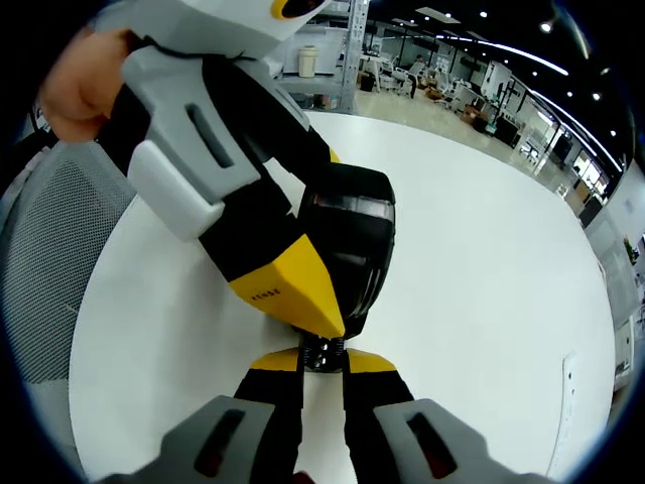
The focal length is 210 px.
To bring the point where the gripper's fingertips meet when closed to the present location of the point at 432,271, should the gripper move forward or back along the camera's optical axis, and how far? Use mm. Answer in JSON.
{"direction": "forward", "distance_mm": 46}

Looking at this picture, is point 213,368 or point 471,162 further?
point 471,162

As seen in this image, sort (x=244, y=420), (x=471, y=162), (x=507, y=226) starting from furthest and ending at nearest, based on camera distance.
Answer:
(x=471, y=162) > (x=507, y=226) > (x=244, y=420)

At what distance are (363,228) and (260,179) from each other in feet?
0.15

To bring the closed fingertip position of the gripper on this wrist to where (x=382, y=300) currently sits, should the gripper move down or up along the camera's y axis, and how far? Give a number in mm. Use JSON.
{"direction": "up", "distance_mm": 22}

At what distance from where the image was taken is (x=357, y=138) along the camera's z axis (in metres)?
0.30

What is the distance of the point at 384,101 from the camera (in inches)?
113.91

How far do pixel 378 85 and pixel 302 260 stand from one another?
4.48 meters

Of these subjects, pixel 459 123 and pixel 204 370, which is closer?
pixel 204 370

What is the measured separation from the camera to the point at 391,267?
17.0cm

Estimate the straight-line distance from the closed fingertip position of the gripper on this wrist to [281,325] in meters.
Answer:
0.04

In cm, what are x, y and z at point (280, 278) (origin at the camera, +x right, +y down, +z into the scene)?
(-1.4, 0.9, 6.1)

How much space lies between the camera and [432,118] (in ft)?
9.08

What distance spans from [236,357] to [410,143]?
1.228 feet

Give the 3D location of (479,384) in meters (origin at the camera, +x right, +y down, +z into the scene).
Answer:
(0.125, 0.112, 0.114)

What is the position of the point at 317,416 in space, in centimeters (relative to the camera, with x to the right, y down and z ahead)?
(-0.6, 10.6, 10.3)

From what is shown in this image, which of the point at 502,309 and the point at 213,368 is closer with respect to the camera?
the point at 213,368

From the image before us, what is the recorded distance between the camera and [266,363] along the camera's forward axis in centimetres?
8.5

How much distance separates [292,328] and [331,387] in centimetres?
4.8

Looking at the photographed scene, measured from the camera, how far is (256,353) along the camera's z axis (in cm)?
12.3

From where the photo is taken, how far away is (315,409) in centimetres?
10.6

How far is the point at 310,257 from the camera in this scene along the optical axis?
7.1 centimetres

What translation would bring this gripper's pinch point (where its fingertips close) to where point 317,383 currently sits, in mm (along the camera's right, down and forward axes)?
(-10, 25, -9)

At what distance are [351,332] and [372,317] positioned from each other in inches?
1.66

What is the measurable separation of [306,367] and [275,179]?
189 millimetres

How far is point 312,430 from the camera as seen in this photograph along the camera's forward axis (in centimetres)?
9.7

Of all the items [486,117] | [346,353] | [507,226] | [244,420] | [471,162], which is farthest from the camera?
[486,117]
